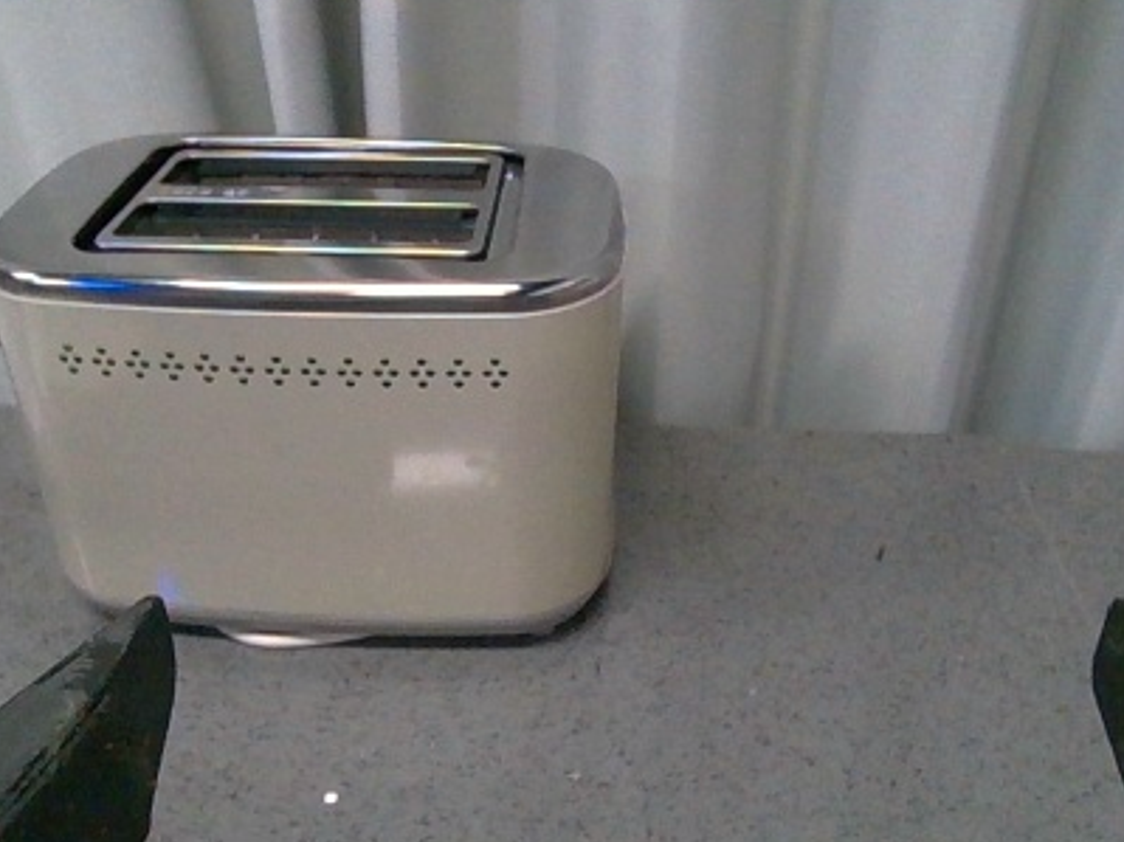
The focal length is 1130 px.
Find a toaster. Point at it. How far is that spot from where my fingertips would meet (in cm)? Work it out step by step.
Where the fingertips would meet: pixel (607, 628), depth ~ 10.0 cm
Toaster: pixel (314, 364), depth ~ 41.0 cm
Ahead = object depth - fingertip depth = 41.0 - 10.0 = 31.0 cm
Right of the fingertips ~ -8.3 cm
Down from the fingertips ~ -2.7 cm
Distance = sqrt(ahead**2 + right**2 + down**2) = sqrt(31.0**2 + (-8.3)**2 + (-2.7)**2) = 32.2 cm
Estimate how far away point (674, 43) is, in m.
0.544
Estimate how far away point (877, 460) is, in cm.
61.8
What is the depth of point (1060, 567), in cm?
53.7
